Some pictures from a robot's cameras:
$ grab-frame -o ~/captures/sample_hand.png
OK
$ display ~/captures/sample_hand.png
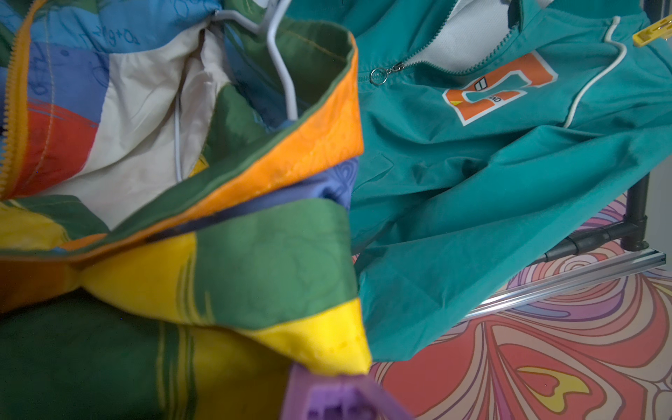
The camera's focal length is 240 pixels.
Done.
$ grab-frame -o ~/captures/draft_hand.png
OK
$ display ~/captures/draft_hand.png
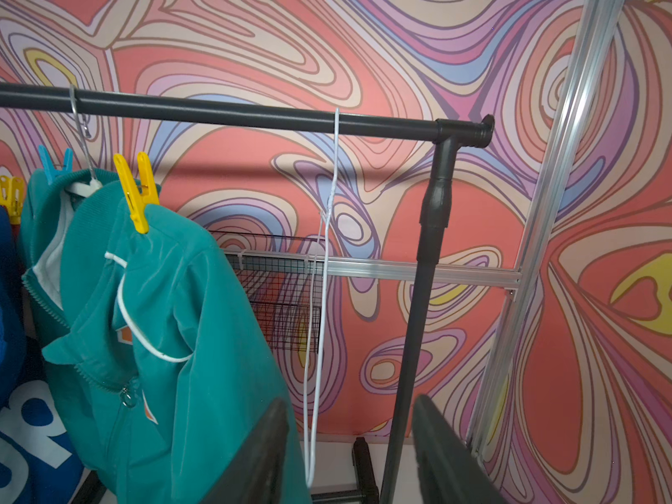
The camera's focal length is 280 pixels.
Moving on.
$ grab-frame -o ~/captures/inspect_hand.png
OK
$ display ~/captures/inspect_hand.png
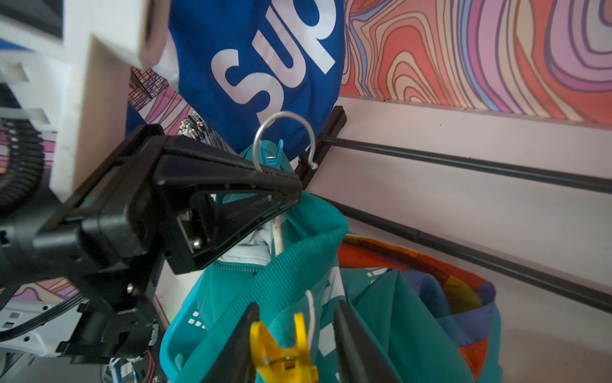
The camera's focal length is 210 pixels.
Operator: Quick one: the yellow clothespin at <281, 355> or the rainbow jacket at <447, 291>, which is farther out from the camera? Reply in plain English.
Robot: Checking the rainbow jacket at <447, 291> against the yellow clothespin at <281, 355>, the farther from the camera turns out to be the rainbow jacket.
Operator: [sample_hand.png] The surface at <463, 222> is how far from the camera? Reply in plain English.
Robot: The camera sees the surface at <463, 222> at a depth of 205 mm.
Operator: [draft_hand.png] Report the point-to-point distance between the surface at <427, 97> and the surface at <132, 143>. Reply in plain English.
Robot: A string stretched from the surface at <427, 97> to the surface at <132, 143> would measure 566 mm.
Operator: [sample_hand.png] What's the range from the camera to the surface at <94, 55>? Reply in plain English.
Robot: Along the camera's viewing axis, the surface at <94, 55> is 147 mm out.
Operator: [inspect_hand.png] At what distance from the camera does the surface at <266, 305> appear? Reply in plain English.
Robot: The surface at <266, 305> lies at roughly 114 mm from the camera.
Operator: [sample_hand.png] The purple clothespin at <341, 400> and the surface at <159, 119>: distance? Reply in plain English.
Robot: The distance of the purple clothespin at <341, 400> from the surface at <159, 119> is about 194 mm.
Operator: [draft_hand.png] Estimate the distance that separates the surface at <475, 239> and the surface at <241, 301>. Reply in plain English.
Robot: Measured point to point, the surface at <475, 239> and the surface at <241, 301> are 530 mm apart.
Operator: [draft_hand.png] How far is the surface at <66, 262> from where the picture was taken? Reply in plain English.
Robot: The surface at <66, 262> has a depth from the camera of 245 mm.
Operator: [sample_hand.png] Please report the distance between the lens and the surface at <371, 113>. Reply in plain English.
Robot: The surface at <371, 113> has a depth from the camera of 260 mm.
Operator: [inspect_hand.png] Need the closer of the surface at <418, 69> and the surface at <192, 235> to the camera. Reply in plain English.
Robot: In the depth comparison of the surface at <418, 69> and the surface at <192, 235>, the closer one is the surface at <192, 235>.
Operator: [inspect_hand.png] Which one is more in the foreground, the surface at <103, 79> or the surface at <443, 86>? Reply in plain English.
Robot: Between the surface at <103, 79> and the surface at <443, 86>, the one more in the foreground is the surface at <103, 79>.
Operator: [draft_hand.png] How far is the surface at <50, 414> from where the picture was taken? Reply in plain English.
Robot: Measured from the camera, the surface at <50, 414> is 431 mm away.
